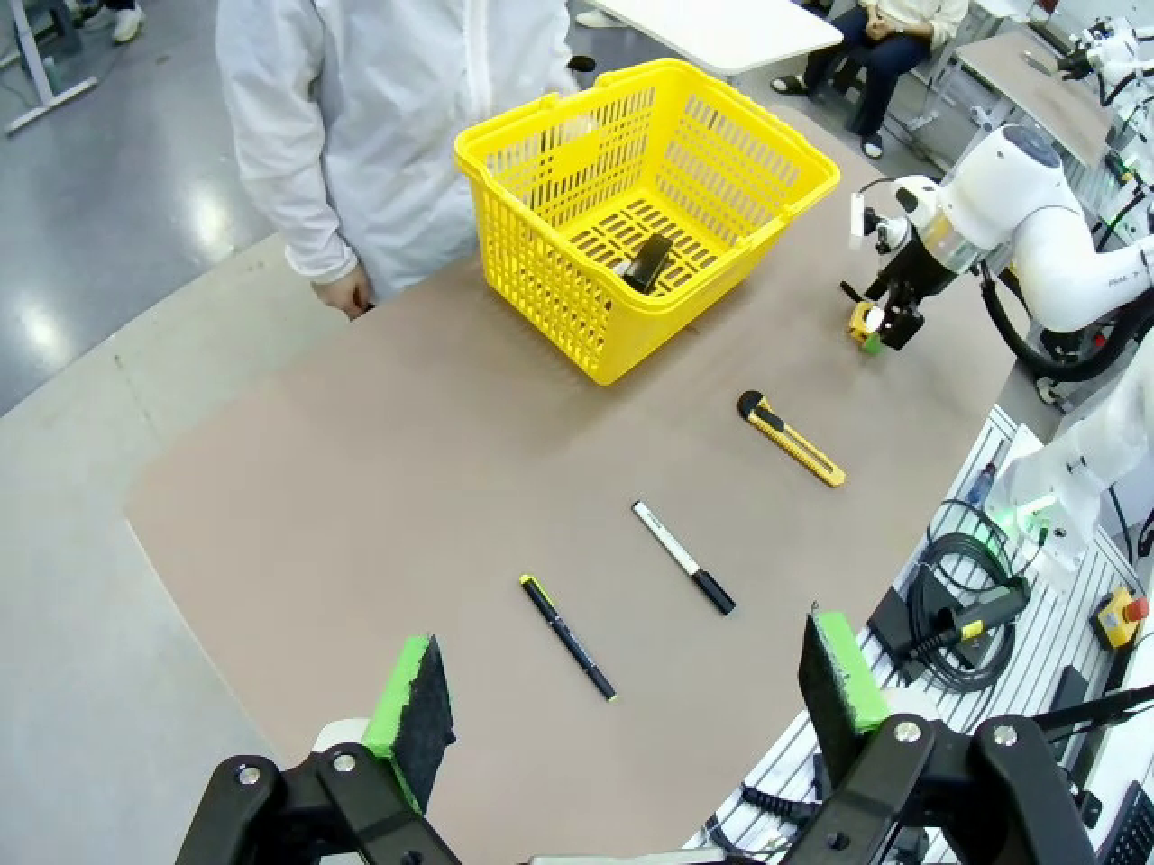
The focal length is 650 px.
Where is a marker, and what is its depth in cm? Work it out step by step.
Location: (698, 575)
Edge pixels: (635, 501), (730, 610)
Span in the image = √((730 - 635)² + (610 - 501)²) = 145 px
Physical span ≈ 13.7 cm
Depth = focal length · physical span / span in the image = 650 · 13.7 / 145 = 61.4 cm
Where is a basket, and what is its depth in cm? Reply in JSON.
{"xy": [662, 152], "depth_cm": 77.0}
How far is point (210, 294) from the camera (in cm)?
168.7
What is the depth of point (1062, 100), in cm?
162.4
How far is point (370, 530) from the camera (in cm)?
56.6
